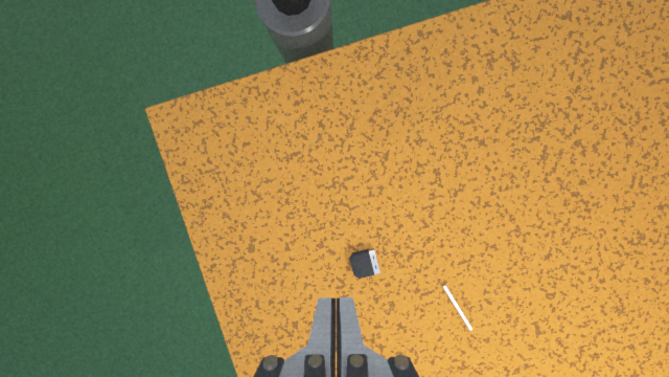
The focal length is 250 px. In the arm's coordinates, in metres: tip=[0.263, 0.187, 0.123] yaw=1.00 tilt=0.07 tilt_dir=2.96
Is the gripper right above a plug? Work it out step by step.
Plug: pixel (364, 263)
Going straight down, the gripper lands at: (338, 220)
Gap right in the image ~ 0.033 m
Gap up in the image ~ -0.054 m
Image right, in the arm's axes = (cos(yaw), sin(yaw)) = (cos(1.00), sin(1.00)) = (0.540, 0.841)
Image up, in the arm's axes = (-sin(yaw), cos(yaw)) = (-0.841, 0.540)
Move = gap right * image right + gap up * image up = 0.033 * (0.540, 0.841) + (-0.054) * (-0.841, 0.540) = (0.063, -0.001) m
Goal = tip + move = (0.263, 0.187) + (0.063, -0.001) = (0.326, 0.186) m
Distance to move = sqrt(0.063**2 + (-0.001)**2) = 0.063 m
Lined up (within 0.02 m)? 0.063 >= 0.02, so no
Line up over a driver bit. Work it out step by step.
Driver bit: pixel (457, 307)
Going straight down, the gripper lands at: (338, 220)
Gap right in the image ~ 0.157 m
Gap up in the image ~ -0.115 m
Image right, in the arm's axes = (cos(yaw), sin(yaw)) = (cos(1.00), sin(1.00)) = (0.540, 0.841)
Image up, in the arm's axes = (-sin(yaw), cos(yaw)) = (-0.841, 0.540)
Move = gap right * image right + gap up * image up = 0.157 * (0.540, 0.841) + (-0.115) * (-0.841, 0.540) = (0.181, 0.070) m
Goal = tip + move = (0.263, 0.187) + (0.181, 0.070) = (0.444, 0.257) m
Distance to move = sqrt(0.181**2 + 0.070**2) = 0.194 m
Lined up before moving (within 0.02 m)? 0.194 >= 0.02, so no
